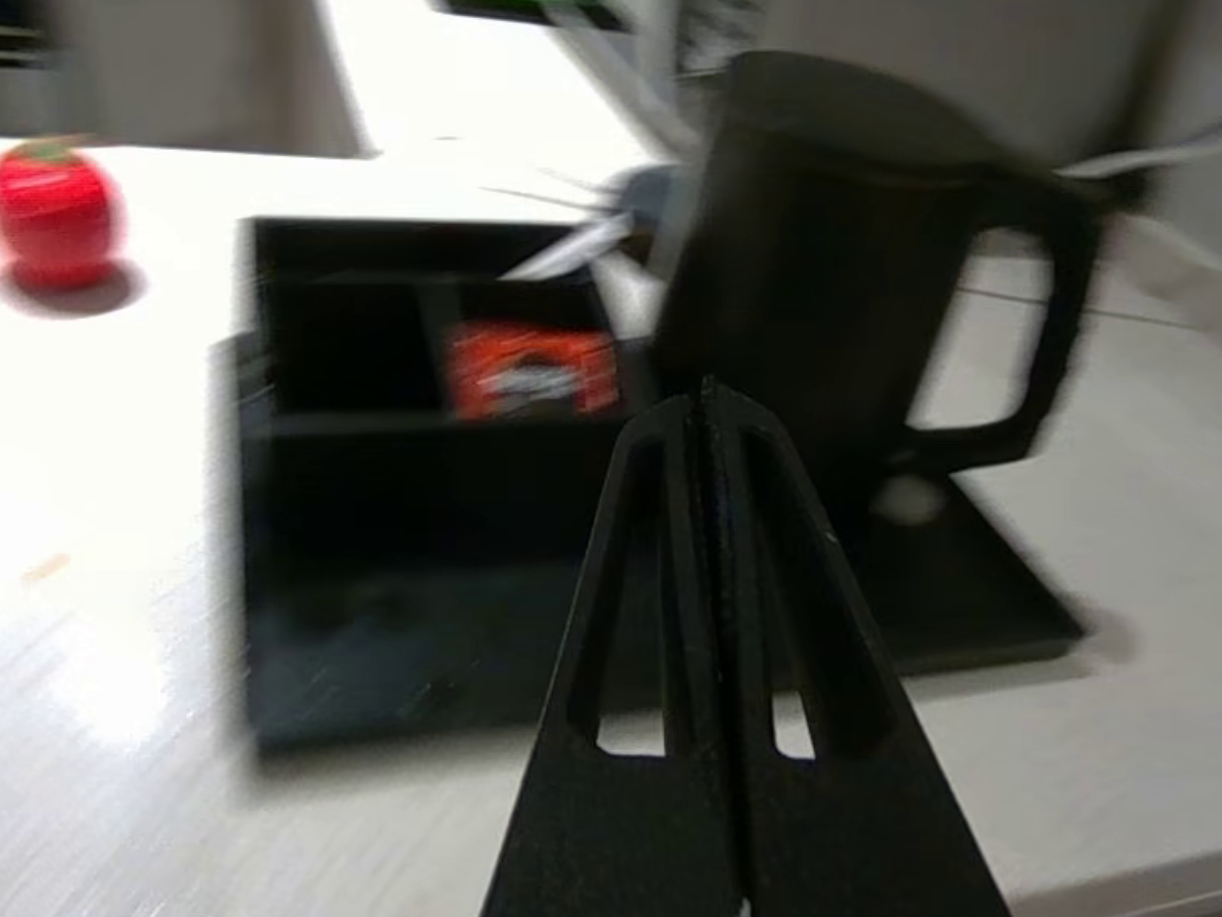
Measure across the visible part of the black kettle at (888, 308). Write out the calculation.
True size: about 18.1 cm
Edges: (666, 218), (1064, 380)
Size in the image = sqrt((1064 - 666)^2 + (380 - 218)^2) = 430 px
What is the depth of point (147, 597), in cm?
38.8
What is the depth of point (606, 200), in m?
0.736
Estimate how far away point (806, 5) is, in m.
0.672
